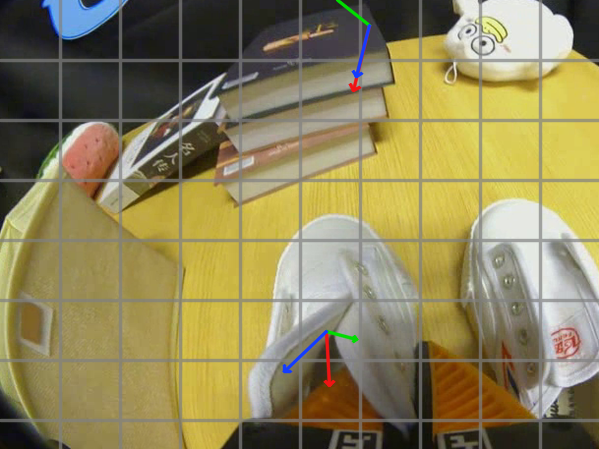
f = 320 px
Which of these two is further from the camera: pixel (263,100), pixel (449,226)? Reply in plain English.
In terms of distance to the camera, between pixel (263,100) and pixel (449,226) the larger belongs to pixel (263,100).

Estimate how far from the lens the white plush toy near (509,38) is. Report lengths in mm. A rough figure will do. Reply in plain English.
From the lens, the white plush toy near (509,38) is about 264 mm away.

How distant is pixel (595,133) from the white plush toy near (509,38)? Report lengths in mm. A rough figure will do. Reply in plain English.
distance from the white plush toy near (509,38) to pixel (595,133) is roughly 171 mm

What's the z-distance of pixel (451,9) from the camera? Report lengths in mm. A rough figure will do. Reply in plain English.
The estimated depth of pixel (451,9) from the camera is 522 mm.

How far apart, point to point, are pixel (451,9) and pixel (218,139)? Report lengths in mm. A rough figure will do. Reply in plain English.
Pixel (451,9) and pixel (218,139) sit about 627 mm from each other.

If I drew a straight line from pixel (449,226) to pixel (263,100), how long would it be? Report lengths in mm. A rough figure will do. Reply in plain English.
The estimated distance from pixel (263,100) to pixel (449,226) is 212 mm.

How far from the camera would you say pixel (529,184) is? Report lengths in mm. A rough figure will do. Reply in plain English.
Seen from the camera, pixel (529,184) lies at a depth of 224 mm.

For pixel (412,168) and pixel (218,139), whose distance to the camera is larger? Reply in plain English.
Between pixel (412,168) and pixel (218,139), the more distant from the lens is pixel (218,139).

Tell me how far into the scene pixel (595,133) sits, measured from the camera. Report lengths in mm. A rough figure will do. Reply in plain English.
From the viewpoint of this photo, pixel (595,133) is 219 mm away.

